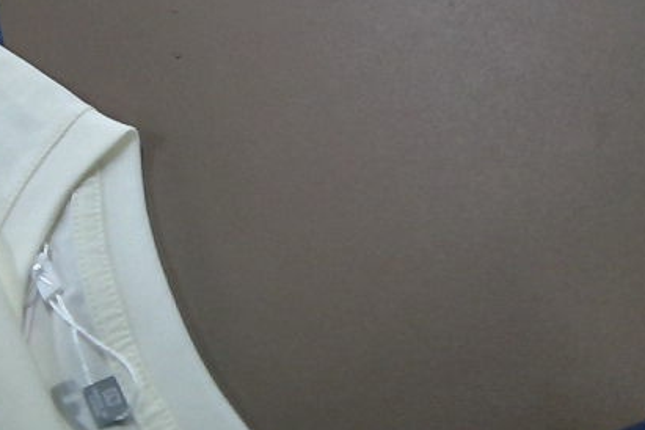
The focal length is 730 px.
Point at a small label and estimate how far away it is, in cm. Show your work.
Pixel: (104, 396)
Opposite edges: (97, 381), (116, 423)
Size in pixels = √((116 − 97)² + (423 − 381)²) = 46 px
Physical size ≈ 1.5 cm
Distance = focal length × physical size / size in pixels = 730 × 1.5 / 46 = 23.8 cm
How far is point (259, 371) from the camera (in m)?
0.240
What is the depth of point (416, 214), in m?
0.249
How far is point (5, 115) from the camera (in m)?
0.295
